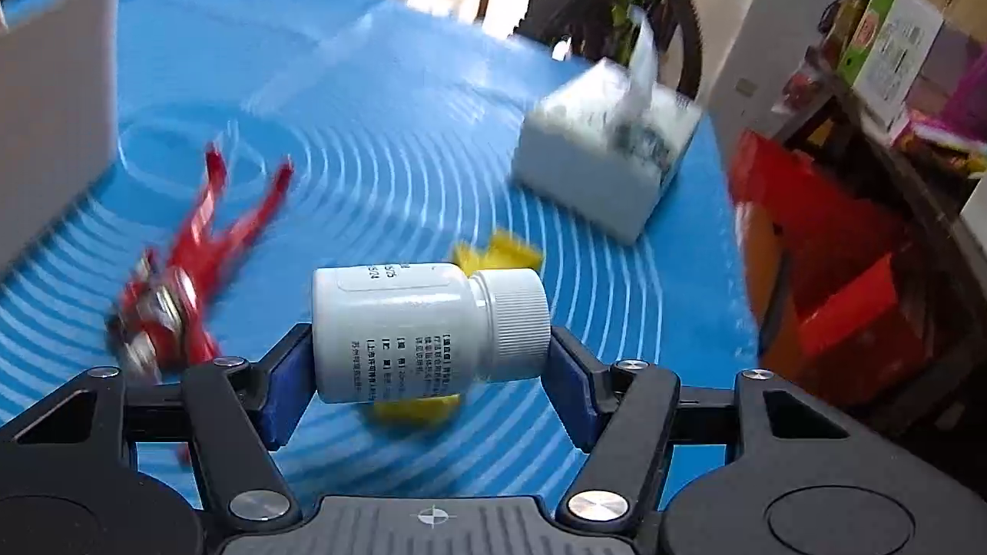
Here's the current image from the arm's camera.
Q: Grasp planning: width of the white pill bottle at (427, 330)? Answer in centimeters.
A: Close to 3.1 cm.
Q: Which one's nearer, the white pill bottle at (427, 330) or the blue mat at (404, 160)?
A: That's the white pill bottle.
Q: From the image, estimate how long the white pill bottle at (427, 330) really is. Answer in centimeters.
A: About 5.4 cm.
